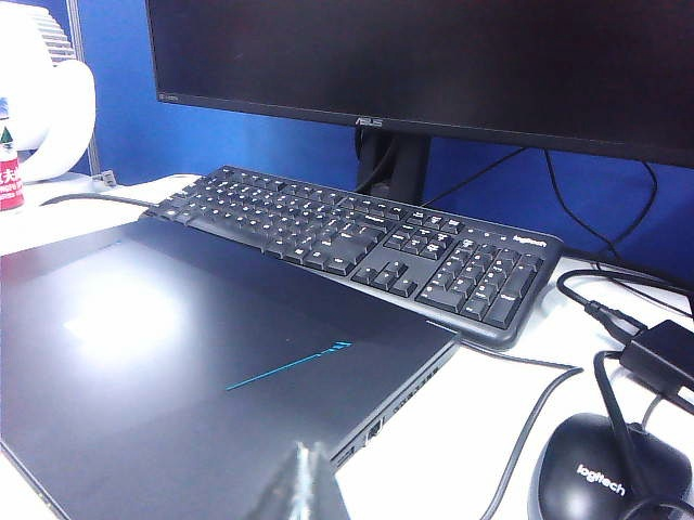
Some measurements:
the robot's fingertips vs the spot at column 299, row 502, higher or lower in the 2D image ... higher
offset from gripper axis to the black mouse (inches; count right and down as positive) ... (4.2, 4.5)
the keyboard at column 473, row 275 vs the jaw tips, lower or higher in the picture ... higher
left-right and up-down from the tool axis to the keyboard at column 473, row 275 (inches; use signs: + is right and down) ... (4.1, 5.9)
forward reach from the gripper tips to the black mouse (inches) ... 3.0
